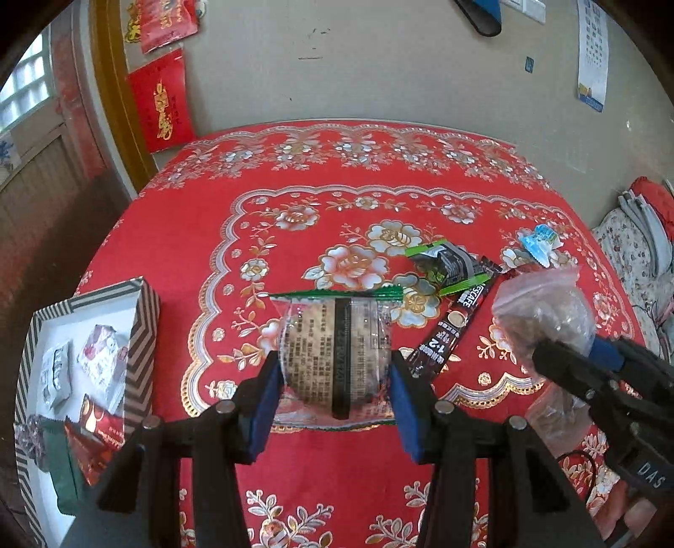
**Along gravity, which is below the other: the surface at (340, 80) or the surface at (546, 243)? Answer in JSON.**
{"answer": "surface at (546, 243)"}

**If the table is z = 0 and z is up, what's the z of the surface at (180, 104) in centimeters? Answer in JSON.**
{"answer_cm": 10.2}

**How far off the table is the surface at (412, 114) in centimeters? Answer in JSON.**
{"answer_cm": 2.0}

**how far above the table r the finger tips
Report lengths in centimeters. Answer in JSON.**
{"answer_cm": 5.3}

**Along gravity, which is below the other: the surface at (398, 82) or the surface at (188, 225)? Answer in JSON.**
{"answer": "surface at (188, 225)"}

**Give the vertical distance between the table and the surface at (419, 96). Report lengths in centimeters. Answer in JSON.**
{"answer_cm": 7.3}

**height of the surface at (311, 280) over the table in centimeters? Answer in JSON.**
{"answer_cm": 0.0}

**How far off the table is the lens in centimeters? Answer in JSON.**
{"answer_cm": 18.0}

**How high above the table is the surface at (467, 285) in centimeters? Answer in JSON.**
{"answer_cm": 1.5}

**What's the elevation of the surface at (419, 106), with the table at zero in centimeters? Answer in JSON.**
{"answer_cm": 4.4}

